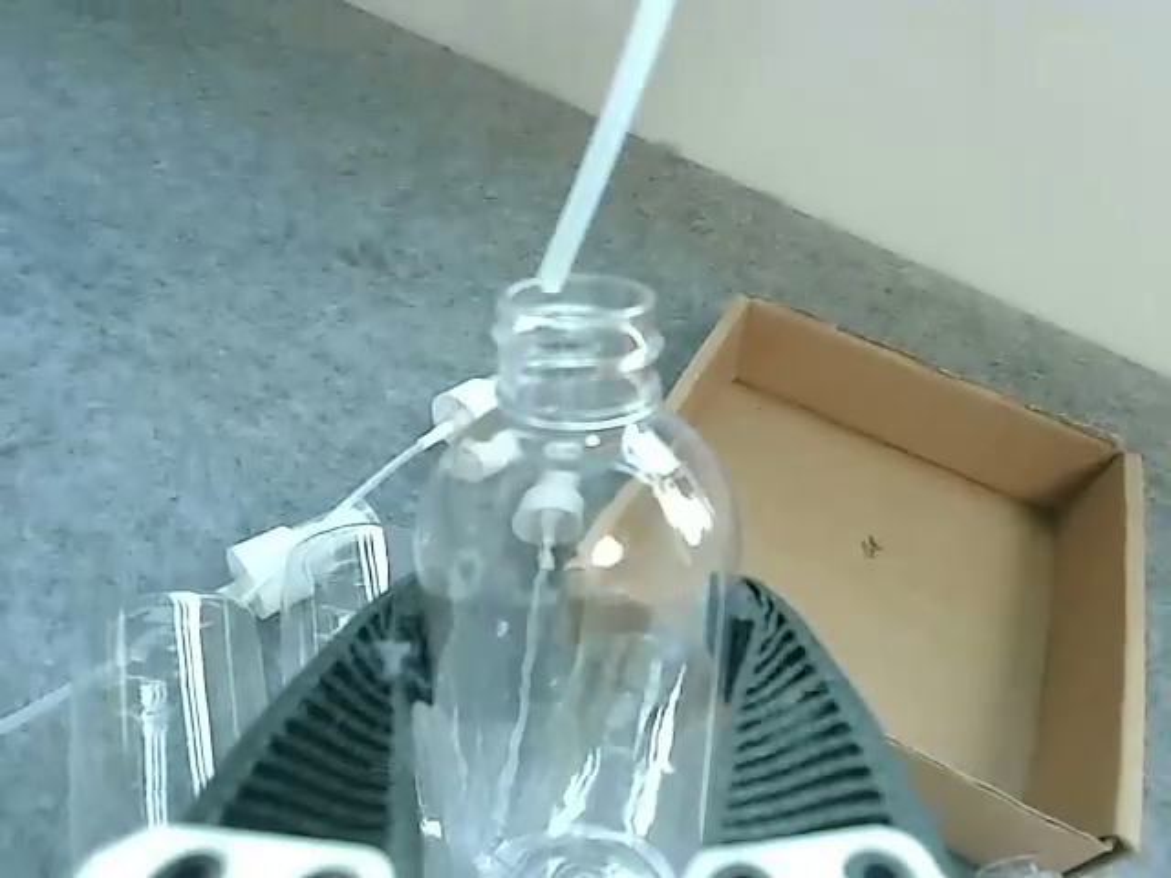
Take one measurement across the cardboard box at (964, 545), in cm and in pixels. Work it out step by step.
True size ≈ 18.8 cm
Endpoints: (790, 311), (1140, 782)
Size in pixels = sqrt((1140 - 790)^2 + (782 - 311)^2) = 587 px
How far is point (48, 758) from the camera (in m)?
0.20
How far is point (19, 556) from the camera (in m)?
0.24
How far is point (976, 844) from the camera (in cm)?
21.3
